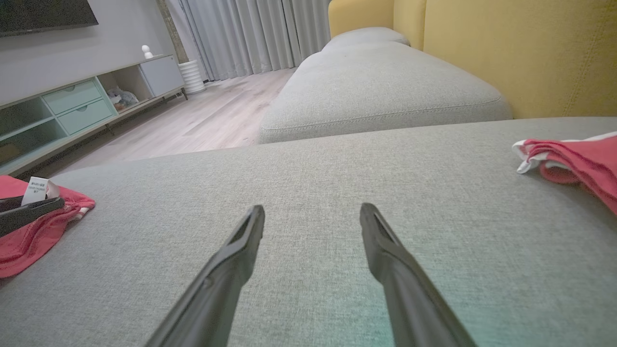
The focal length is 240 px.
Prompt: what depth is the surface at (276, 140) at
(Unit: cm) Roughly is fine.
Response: Around 53 centimetres.

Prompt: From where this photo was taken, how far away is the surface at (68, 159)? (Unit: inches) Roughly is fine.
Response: Around 69 inches.

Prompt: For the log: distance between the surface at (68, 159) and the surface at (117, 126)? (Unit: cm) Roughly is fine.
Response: Around 67 centimetres.

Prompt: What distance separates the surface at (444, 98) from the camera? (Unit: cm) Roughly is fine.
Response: Around 47 centimetres.

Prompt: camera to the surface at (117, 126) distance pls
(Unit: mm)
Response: Around 2288 millimetres.

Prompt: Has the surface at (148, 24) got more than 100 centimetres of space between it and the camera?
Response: Yes.

